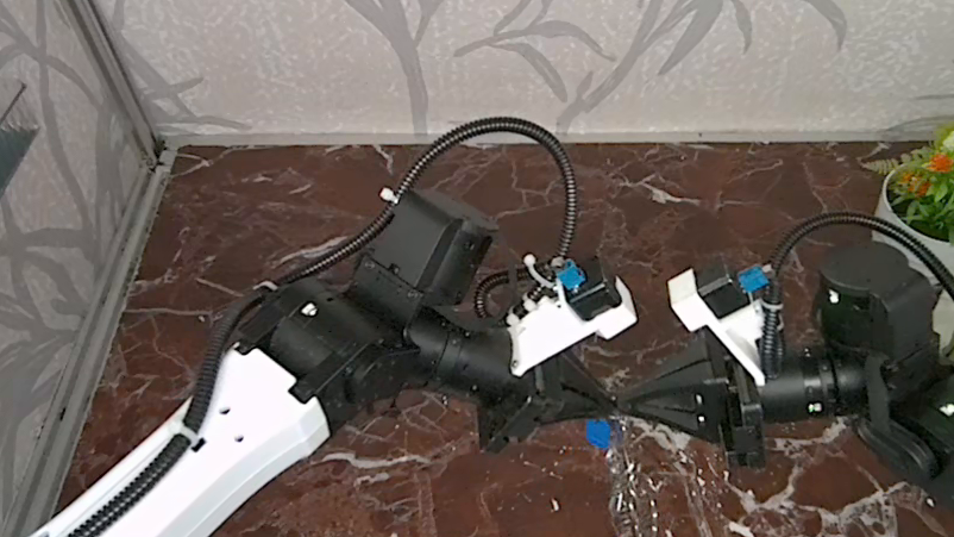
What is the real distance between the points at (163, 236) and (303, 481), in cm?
41.5
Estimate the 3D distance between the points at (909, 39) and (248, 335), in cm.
99.0
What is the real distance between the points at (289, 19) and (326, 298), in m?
0.705
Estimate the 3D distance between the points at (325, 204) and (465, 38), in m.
0.291
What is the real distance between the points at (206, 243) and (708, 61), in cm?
71.0
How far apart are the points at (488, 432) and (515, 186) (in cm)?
61.5
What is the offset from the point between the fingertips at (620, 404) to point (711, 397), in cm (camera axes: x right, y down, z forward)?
6.1, -1.3, -3.9
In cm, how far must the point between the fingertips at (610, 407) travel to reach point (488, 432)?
10.7
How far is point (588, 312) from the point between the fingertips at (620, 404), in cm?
11.6
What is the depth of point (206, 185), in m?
1.195
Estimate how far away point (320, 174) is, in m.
1.208
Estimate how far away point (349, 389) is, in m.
0.509
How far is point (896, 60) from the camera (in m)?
1.193
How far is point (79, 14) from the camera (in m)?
1.069
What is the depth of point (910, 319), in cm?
56.8
